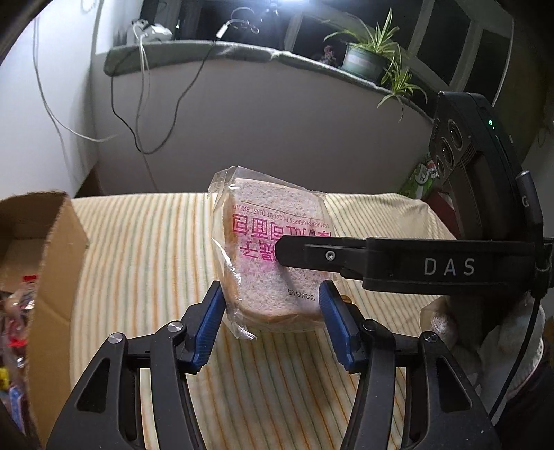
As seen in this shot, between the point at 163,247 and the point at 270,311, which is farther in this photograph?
the point at 163,247

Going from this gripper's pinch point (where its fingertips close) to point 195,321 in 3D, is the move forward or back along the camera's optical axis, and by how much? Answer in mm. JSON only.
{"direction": "back", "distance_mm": 50}

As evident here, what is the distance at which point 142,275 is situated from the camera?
16.4 cm

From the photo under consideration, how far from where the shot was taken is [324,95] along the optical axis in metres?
0.483

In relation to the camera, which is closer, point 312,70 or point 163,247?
point 163,247

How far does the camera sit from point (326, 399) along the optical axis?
128 mm

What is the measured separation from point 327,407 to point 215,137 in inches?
23.05

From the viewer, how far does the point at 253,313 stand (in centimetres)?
10.6

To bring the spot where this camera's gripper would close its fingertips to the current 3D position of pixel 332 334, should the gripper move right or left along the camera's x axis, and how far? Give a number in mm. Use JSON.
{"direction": "right", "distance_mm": 28}

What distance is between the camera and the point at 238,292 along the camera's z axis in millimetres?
108

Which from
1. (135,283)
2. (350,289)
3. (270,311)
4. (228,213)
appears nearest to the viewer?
(270,311)

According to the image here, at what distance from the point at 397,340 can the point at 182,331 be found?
0.087 m

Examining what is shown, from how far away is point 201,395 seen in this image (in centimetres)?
11.3

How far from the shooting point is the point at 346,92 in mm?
483

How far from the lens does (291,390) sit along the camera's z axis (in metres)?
0.131

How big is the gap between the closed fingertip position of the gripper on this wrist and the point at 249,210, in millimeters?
50

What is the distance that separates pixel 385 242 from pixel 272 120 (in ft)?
1.776

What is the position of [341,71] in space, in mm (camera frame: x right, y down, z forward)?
(185, -430, 438)

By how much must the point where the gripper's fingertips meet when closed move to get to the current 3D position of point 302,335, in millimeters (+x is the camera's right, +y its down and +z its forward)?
(25, 55, 35)

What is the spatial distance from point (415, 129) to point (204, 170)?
2.523ft

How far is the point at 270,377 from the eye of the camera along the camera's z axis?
0.136 meters

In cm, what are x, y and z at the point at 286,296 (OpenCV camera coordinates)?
(0.8, 3.7, 11.8)

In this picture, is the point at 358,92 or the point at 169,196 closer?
the point at 169,196

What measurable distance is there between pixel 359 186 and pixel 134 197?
0.765 meters

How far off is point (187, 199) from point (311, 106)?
44.9 centimetres

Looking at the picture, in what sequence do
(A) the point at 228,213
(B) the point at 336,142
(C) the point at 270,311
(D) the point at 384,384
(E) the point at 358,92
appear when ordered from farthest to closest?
1. (B) the point at 336,142
2. (E) the point at 358,92
3. (A) the point at 228,213
4. (C) the point at 270,311
5. (D) the point at 384,384

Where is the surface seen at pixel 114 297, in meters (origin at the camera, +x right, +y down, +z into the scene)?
(-0.137, 0.058, 0.141)
